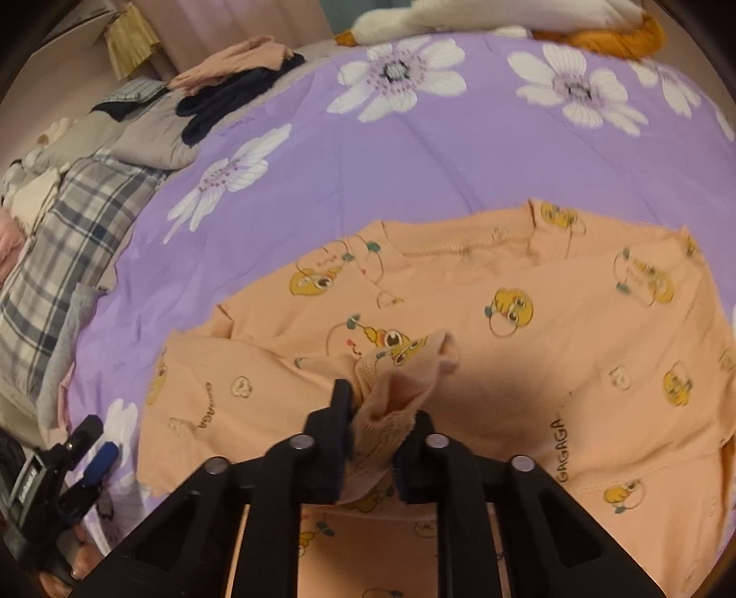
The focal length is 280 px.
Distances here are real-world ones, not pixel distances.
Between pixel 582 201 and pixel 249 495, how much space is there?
0.251m

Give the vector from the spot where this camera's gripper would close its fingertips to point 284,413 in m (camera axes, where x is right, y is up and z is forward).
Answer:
(-0.042, -0.012, 0.002)

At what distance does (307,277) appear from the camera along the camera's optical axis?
188 mm

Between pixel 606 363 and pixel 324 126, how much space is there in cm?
41.4

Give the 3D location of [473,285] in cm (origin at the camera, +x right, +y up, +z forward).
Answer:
(5.7, 1.7, 14.4)

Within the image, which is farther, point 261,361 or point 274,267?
point 274,267

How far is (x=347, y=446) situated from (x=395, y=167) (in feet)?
0.762

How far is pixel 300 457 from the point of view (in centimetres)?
7.1

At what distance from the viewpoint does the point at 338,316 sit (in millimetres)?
164

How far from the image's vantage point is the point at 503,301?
134 mm

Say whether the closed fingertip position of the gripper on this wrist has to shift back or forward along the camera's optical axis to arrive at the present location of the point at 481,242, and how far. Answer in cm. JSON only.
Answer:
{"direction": "forward", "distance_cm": 2.8}

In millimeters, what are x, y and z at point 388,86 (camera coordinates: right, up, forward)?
(32, 348, 326)

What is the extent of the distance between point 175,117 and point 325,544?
96.6 centimetres

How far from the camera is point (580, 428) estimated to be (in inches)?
3.62

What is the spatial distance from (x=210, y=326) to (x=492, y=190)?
232 millimetres

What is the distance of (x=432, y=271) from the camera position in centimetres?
15.8

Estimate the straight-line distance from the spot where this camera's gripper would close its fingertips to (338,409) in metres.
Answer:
0.036

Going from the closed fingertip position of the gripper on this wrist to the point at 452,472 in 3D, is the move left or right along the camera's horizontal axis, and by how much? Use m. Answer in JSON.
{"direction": "right", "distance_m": 0.022}

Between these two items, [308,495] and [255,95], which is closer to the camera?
[308,495]

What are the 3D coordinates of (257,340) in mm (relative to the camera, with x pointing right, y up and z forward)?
(-71, -16, 174)

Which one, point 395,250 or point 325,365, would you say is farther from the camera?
point 395,250

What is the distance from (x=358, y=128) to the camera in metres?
0.305

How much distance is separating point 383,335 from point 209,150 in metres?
0.606

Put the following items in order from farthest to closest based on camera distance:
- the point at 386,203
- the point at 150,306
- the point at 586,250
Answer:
the point at 150,306 > the point at 386,203 > the point at 586,250

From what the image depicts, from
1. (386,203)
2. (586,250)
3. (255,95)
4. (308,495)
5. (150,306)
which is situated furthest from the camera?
(255,95)

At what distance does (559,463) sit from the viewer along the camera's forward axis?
0.292ft

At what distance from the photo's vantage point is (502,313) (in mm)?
131
